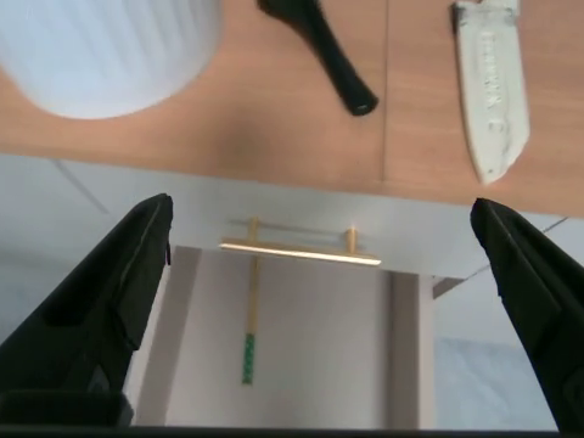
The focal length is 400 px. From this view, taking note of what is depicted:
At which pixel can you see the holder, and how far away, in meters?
(90, 49), 0.216 meters

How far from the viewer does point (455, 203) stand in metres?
0.278

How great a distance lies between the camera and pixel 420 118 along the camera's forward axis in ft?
0.975

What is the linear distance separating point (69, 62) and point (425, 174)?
22.9 cm

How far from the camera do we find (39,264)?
59.4cm

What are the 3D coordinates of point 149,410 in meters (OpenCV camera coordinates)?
(-0.177, 0.237, 0.496)

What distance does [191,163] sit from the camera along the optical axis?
0.268 meters

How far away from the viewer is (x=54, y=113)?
270mm

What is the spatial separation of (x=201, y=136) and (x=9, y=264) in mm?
517

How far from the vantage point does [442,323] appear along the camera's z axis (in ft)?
2.498

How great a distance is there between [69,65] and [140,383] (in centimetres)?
36.7

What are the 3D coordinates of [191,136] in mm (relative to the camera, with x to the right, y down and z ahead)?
(-69, -56, 276)

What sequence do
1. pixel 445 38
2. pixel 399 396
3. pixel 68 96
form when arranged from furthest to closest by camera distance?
1. pixel 399 396
2. pixel 445 38
3. pixel 68 96

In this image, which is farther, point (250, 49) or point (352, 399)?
point (352, 399)

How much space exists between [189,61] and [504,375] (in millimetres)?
1041

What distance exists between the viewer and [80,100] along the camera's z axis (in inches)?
9.74

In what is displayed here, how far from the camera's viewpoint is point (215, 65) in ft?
0.996

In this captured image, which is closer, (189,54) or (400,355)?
(189,54)
